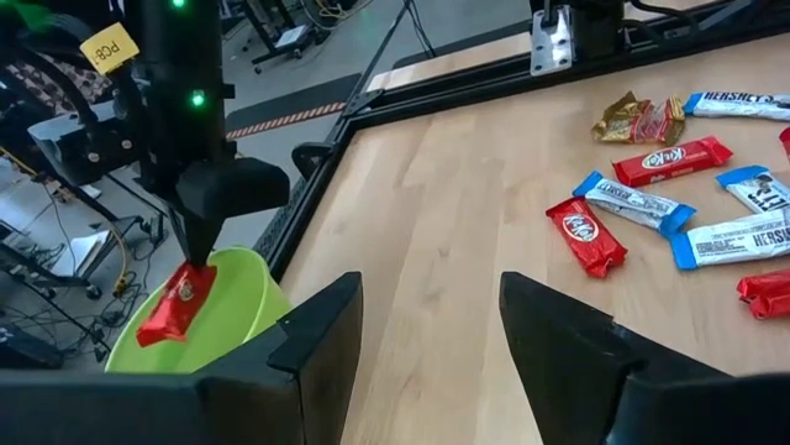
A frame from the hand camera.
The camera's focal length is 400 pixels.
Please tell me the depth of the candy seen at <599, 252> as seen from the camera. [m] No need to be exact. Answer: 0.32m.
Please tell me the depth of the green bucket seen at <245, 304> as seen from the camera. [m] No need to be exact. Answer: 0.37m.
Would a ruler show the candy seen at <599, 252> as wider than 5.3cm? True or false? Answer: False.
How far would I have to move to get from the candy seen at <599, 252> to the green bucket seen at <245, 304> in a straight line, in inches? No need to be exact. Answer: 12in.
